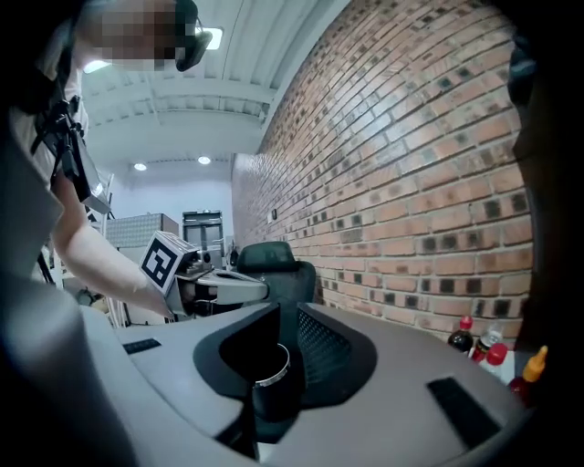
What's the camera's distance to the spot at [336, 213]? 61.6 cm
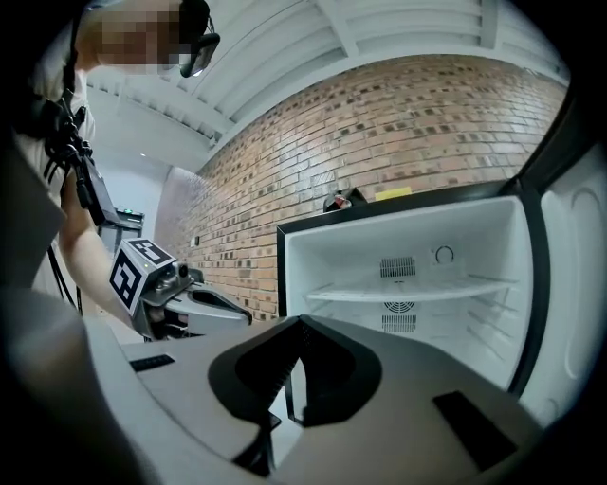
What's the camera's distance to the spot at [187, 286]? 17.8 cm
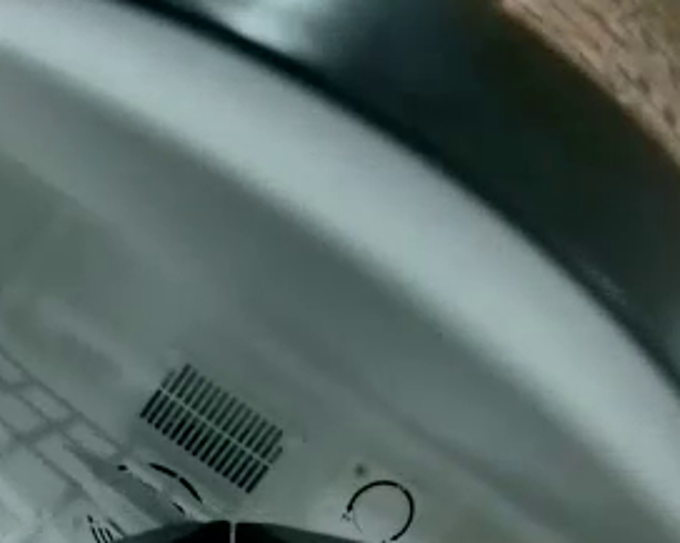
What's the camera's distance to the spot at [58, 296]? 20.4 cm
